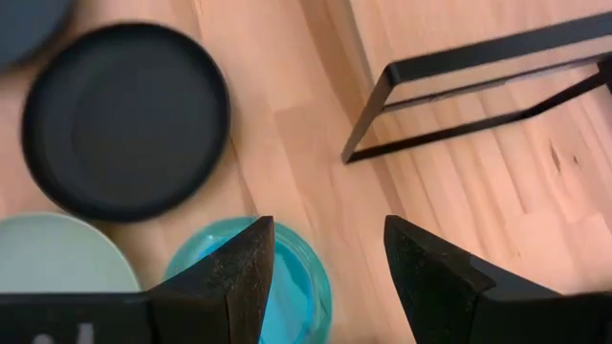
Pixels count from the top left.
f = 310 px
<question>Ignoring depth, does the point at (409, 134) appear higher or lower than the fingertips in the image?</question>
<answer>higher</answer>
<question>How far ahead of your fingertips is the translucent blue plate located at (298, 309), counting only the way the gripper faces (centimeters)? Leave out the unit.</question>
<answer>13.1</answer>
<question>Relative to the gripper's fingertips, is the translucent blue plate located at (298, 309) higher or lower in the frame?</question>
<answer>lower</answer>
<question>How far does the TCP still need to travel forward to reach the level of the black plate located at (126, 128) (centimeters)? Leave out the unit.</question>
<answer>20.4</answer>
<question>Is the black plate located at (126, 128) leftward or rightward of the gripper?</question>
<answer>left</answer>
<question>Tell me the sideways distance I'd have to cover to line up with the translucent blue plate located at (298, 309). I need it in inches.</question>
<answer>0.6 left</answer>
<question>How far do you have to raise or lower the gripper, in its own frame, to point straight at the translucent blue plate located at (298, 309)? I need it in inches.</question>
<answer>6.4 down</answer>
